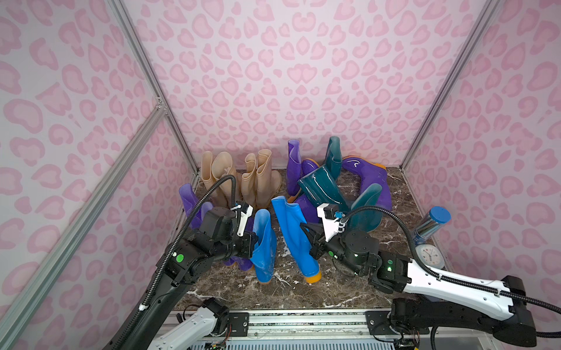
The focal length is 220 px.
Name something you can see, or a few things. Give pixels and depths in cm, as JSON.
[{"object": "aluminium corner frame post", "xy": [162, 110], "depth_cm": 91.5}, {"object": "purple rain boot lying", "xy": [297, 169], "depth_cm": 90.7}, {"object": "aluminium base rail", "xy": [334, 330], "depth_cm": 73.8}, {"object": "blue capped clear bottle", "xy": [436, 217], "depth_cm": 78.9}, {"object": "right aluminium corner post", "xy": [459, 70], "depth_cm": 83.7}]
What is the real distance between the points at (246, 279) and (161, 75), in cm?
88.5
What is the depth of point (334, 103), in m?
0.990
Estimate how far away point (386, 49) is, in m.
0.826
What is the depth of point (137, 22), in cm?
74.8
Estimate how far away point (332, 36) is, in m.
0.800
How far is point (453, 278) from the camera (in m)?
0.447
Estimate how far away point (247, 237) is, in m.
0.572
